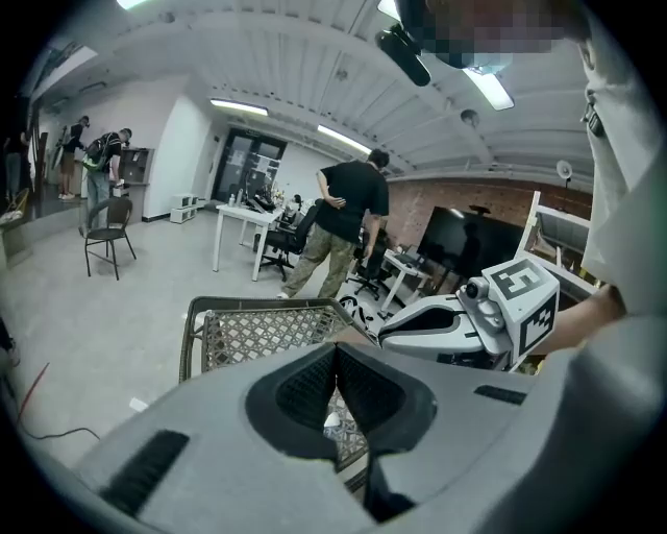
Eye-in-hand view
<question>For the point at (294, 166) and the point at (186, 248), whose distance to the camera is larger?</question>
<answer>I'd go with the point at (294, 166).</answer>
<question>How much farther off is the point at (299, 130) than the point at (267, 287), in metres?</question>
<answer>Roughly 1.31 m farther from the camera.</answer>
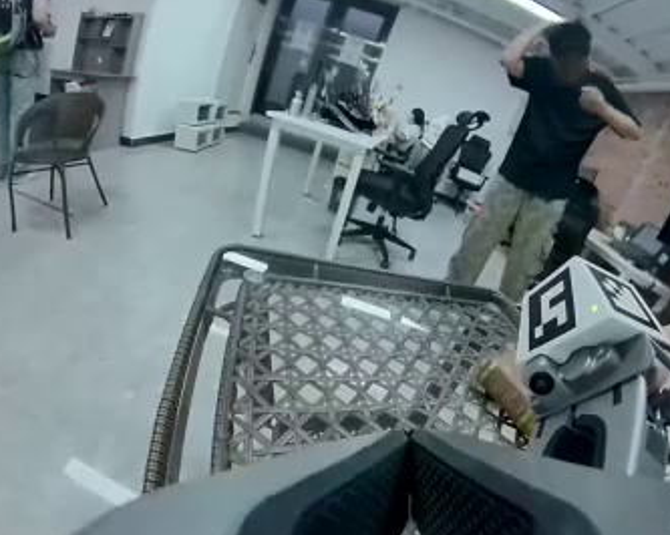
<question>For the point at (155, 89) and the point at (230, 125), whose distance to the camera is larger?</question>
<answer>I'd go with the point at (230, 125).</answer>
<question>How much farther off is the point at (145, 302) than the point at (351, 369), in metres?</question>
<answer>Roughly 0.88 m farther from the camera.</answer>
